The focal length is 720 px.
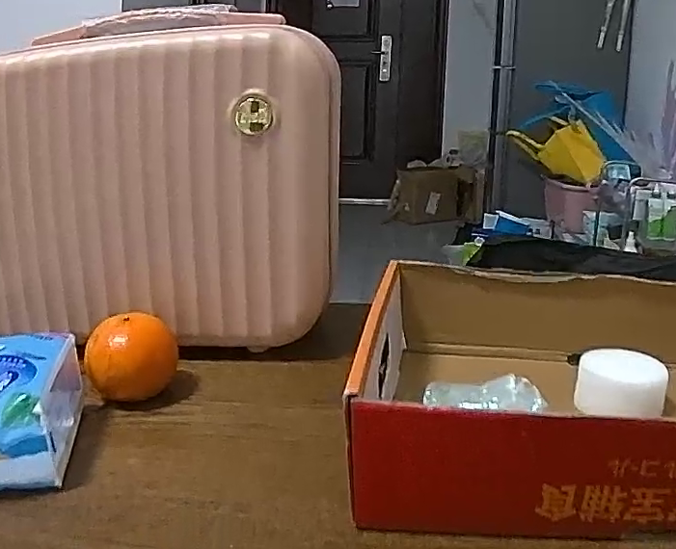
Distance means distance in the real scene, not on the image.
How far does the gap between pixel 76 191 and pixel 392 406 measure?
313 millimetres

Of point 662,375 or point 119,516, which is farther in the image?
point 662,375

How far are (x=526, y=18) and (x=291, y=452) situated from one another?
9.267 ft

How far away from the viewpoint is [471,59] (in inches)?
182.52

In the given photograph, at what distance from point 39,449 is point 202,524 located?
10.1 centimetres

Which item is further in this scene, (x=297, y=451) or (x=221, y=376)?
(x=221, y=376)

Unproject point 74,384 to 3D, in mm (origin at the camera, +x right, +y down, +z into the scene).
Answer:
(-170, 64, 438)

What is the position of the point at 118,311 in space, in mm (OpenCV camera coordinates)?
(-165, 23, 524)

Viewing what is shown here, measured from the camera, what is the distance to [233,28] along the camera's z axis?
0.475 metres

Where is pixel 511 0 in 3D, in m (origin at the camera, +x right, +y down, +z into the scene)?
(0.681, -1.176, 2.827)

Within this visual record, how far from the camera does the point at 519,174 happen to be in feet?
9.946

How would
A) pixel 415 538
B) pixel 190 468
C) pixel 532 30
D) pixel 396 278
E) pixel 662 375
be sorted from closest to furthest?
pixel 415 538, pixel 190 468, pixel 662 375, pixel 396 278, pixel 532 30

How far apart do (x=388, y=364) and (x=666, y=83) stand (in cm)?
235.2

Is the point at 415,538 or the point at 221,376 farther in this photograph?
the point at 221,376

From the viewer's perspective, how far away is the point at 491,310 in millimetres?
520

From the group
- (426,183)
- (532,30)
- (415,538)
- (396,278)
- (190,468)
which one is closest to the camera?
(415,538)

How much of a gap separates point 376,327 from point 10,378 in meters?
0.210

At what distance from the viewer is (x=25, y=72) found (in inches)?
18.79

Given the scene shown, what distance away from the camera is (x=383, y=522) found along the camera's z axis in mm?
327

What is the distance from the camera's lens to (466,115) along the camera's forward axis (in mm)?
4760

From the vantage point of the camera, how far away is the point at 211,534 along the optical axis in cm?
33.2

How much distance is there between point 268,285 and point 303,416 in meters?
0.105

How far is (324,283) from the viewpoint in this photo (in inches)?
20.77
